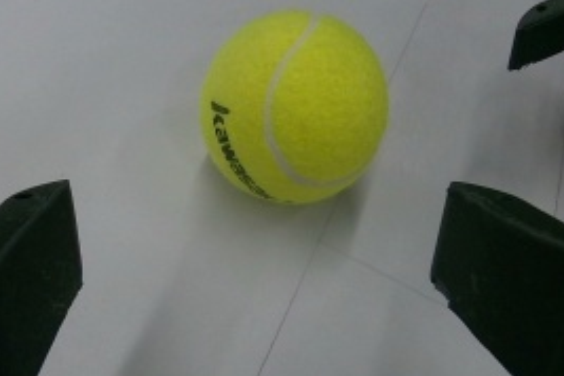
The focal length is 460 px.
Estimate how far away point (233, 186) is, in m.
0.19
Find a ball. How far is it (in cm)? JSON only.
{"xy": [298, 104], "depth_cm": 13.7}
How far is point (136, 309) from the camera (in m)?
0.16
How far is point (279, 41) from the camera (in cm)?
13.9
